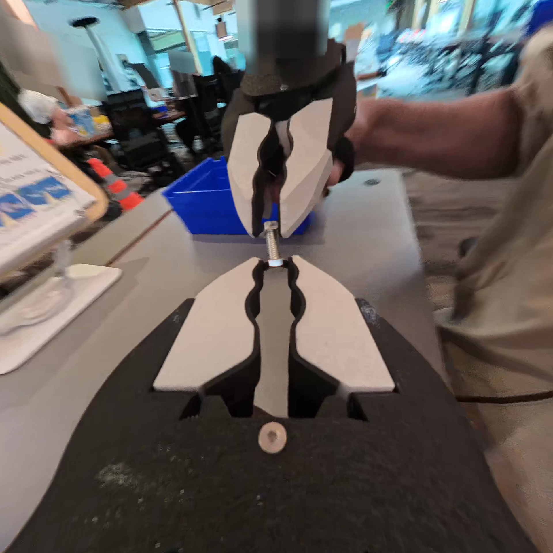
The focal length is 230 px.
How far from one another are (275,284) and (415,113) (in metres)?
0.271

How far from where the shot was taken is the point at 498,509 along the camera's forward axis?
0.043m

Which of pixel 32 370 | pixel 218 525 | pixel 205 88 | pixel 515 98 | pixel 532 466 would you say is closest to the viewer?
pixel 218 525

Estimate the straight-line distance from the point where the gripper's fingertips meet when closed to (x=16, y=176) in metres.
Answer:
0.444

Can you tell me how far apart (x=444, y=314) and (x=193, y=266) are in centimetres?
46.6

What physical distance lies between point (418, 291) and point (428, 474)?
0.979ft

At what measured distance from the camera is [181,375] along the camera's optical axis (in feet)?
0.214

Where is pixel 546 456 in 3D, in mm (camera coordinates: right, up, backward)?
(203, -136, -174)

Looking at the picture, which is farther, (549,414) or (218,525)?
(549,414)

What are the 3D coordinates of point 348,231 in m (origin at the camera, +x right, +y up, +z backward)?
(0.133, 0.083, -0.424)

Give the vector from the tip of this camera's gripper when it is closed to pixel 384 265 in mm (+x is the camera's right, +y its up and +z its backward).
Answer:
(161, 8, -202)

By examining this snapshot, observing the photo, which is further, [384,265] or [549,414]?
[384,265]

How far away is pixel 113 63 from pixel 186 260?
7214mm

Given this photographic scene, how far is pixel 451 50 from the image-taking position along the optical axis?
389.2 cm

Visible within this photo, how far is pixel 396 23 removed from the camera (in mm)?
4619

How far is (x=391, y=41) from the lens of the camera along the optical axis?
4.580 meters

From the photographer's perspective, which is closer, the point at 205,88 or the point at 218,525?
the point at 218,525

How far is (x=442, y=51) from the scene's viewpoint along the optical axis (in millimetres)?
4044

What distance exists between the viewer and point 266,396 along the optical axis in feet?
0.786

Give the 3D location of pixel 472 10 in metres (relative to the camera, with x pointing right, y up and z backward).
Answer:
(3.366, 4.575, -3.990)

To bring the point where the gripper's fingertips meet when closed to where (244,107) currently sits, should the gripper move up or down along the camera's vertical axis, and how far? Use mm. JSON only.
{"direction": "up", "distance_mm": 114}

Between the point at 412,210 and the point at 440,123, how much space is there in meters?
1.717

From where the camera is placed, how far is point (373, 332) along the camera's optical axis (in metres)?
0.079

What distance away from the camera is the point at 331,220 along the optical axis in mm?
465

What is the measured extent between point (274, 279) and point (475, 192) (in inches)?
84.84

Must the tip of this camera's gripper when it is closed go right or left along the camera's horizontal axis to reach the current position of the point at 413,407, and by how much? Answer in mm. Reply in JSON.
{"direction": "right", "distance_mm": 36}

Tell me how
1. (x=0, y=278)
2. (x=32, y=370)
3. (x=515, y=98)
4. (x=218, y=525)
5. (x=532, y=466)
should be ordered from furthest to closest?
(x=32, y=370) > (x=0, y=278) > (x=515, y=98) > (x=532, y=466) > (x=218, y=525)
